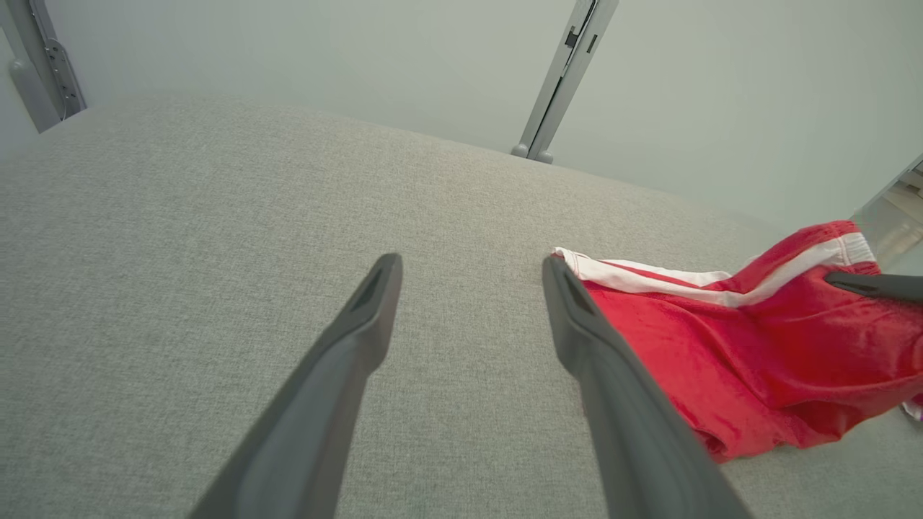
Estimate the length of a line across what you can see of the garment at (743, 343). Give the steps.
Real size ≈ 14.8 cm
Edge pixels: (737, 273), (754, 454)
Size in the image = √((754 - 737)² + (454 - 273)²) = 182 px
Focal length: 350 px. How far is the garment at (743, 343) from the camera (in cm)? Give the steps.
Distance from the camera = focal length · real size / size in the image = 350 · 14.8 / 182 = 28.5 cm
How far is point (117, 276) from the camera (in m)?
0.211
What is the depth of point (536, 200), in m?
0.399
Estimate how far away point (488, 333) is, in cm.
25.3
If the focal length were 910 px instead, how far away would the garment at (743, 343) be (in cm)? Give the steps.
Distance from the camera = focal length · real size / size in the image = 910 · 14.8 / 182 = 74.0 cm
